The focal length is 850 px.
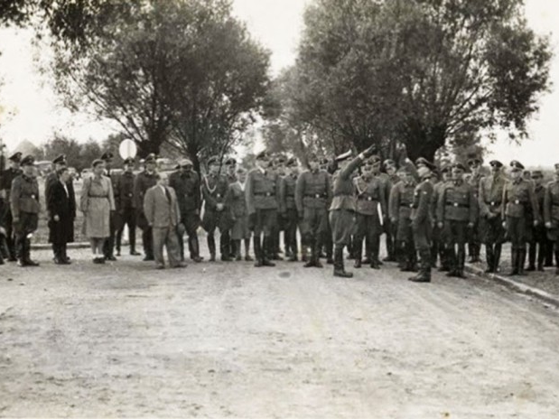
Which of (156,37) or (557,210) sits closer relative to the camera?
(557,210)

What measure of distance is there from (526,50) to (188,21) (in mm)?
10846

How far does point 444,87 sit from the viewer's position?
28.1m

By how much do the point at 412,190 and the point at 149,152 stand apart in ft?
60.8

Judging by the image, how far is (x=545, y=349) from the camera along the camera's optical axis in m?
7.71

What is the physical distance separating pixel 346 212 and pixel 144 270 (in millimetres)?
3493

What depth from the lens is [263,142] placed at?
46718 millimetres

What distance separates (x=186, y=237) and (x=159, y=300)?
11.1 meters

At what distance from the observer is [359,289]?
1141 centimetres

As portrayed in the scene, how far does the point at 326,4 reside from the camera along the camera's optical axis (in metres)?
28.2

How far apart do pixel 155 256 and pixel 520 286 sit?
5.93m

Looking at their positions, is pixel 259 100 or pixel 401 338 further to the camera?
pixel 259 100

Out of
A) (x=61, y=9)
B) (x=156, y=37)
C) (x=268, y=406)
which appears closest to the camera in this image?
(x=268, y=406)

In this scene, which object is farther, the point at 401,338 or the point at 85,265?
the point at 85,265

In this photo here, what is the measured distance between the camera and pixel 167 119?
29.5 meters

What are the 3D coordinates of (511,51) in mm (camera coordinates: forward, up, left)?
(27145, 5048, -7393)

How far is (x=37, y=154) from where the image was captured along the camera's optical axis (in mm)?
45306

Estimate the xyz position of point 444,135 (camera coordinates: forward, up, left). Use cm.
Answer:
(2994, 259, -581)

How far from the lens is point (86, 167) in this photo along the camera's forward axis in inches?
1954

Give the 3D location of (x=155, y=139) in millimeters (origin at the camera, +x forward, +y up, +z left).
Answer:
(30060, 2469, 4365)

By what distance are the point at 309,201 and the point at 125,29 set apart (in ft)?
15.2

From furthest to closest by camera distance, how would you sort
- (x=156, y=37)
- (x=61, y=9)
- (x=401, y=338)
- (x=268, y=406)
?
(x=156, y=37), (x=61, y=9), (x=401, y=338), (x=268, y=406)

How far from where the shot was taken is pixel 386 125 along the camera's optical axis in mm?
28814
